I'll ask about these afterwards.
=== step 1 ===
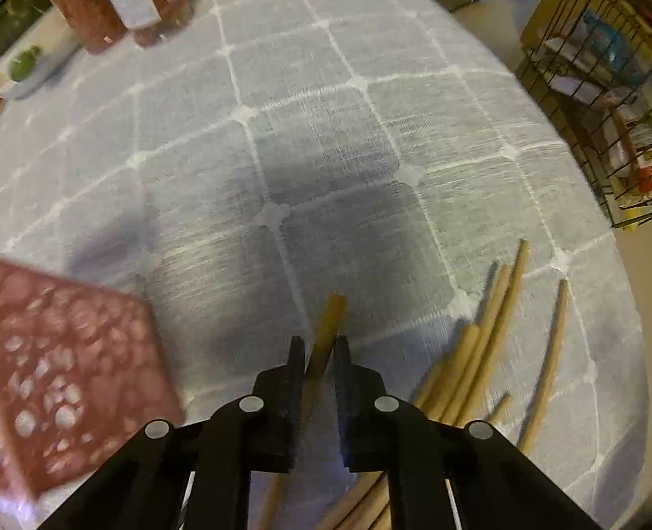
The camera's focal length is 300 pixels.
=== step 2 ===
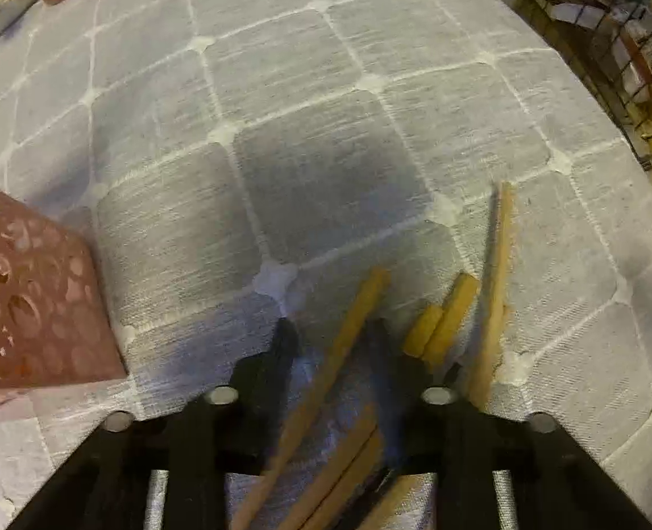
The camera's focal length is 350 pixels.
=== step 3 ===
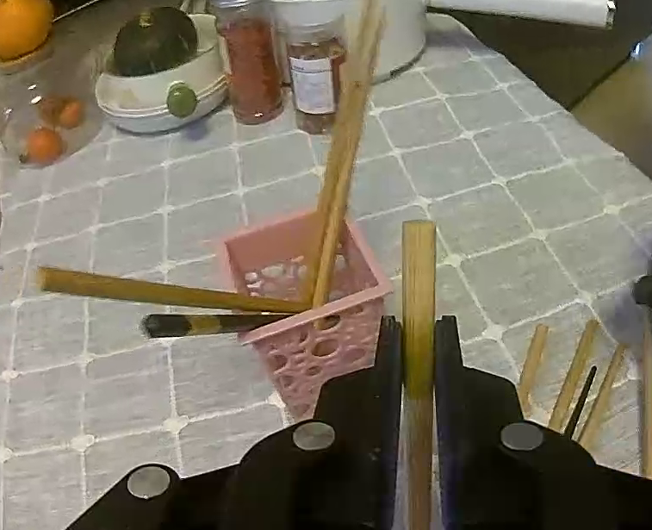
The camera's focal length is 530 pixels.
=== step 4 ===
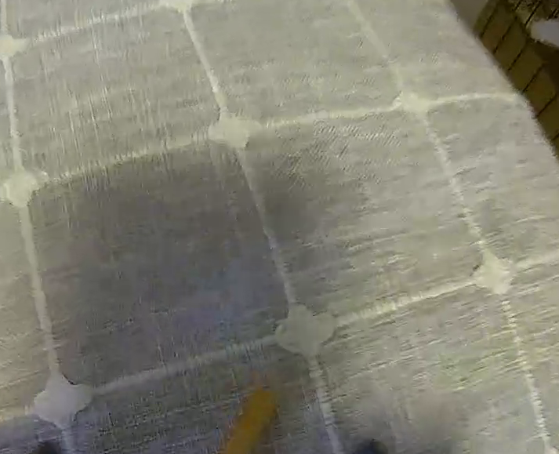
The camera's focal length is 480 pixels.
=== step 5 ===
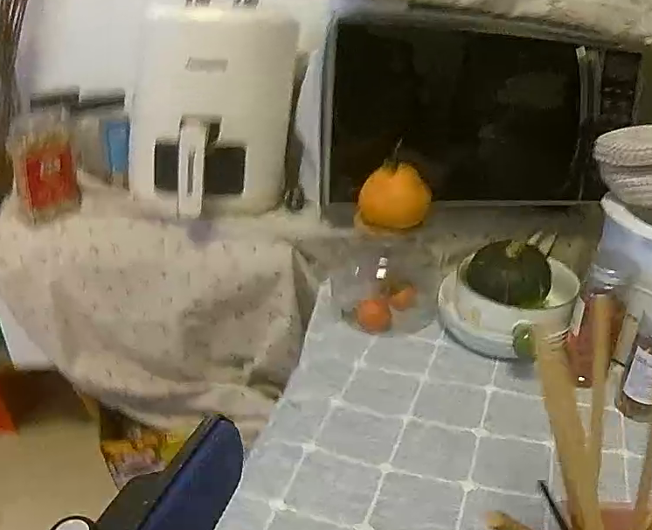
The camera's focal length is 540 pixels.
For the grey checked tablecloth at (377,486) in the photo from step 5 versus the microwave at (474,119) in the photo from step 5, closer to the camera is the grey checked tablecloth.
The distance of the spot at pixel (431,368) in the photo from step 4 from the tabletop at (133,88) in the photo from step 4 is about 139mm.
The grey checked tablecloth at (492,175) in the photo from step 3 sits 453mm from the camera.
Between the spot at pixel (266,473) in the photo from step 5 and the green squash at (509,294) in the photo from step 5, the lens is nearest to the spot at pixel (266,473) in the photo from step 5.
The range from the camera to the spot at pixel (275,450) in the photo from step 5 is 488mm.
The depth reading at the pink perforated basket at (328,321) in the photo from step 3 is 262mm.
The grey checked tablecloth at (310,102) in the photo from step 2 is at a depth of 151mm.
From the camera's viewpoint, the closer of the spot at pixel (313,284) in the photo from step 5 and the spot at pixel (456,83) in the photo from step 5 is the spot at pixel (456,83) in the photo from step 5.
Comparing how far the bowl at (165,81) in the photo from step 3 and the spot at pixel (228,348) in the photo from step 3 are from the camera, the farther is the bowl at (165,81) in the photo from step 3.
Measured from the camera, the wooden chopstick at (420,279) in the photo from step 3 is 132mm away.
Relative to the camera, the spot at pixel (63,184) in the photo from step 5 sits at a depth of 743mm.
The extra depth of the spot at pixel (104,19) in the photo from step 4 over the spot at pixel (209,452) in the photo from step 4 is 57mm.
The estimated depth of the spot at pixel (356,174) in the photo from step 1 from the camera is 160mm.
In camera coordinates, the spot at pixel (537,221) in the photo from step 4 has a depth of 174mm.
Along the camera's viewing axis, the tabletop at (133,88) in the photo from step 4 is 166mm out.
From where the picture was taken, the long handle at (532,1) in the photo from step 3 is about 489mm away.
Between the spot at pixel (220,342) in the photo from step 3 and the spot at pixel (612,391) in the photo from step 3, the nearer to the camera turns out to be the spot at pixel (612,391) in the photo from step 3.
